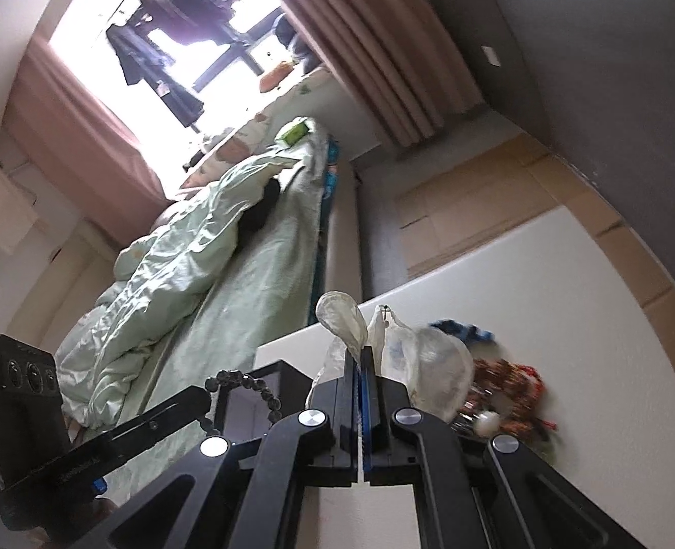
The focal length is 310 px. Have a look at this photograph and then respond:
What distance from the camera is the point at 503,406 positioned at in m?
0.20

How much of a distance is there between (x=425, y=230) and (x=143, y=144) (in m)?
1.85

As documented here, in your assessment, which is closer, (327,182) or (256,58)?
(327,182)

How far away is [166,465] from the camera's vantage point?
400mm

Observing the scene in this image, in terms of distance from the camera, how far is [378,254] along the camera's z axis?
1.21 metres

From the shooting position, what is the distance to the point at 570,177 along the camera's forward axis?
79.4cm

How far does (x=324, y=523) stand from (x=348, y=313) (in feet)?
0.74

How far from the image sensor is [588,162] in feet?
2.19

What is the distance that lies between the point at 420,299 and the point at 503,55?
3.540ft

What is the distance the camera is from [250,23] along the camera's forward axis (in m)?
1.80

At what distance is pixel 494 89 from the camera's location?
3.708ft

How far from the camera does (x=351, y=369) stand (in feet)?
0.35

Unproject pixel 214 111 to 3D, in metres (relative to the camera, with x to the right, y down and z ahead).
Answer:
(-1.111, -1.446, 2.370)

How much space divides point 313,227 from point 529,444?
0.77m

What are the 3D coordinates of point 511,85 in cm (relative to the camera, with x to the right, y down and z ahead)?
(67.0, -74.8, 92.8)

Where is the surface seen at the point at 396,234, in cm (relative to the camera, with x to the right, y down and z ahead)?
(23.1, -15.7, 121.2)

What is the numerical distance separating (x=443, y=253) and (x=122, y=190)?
2015 mm

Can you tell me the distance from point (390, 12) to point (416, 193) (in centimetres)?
90.3

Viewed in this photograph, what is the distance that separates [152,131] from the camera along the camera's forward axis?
6.473ft

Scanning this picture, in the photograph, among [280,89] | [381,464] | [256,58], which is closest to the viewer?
[381,464]

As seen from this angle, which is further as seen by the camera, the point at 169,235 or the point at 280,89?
the point at 280,89

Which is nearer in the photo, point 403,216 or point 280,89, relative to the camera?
point 403,216

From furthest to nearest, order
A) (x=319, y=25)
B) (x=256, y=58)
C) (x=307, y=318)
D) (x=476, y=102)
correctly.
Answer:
(x=256, y=58)
(x=476, y=102)
(x=319, y=25)
(x=307, y=318)
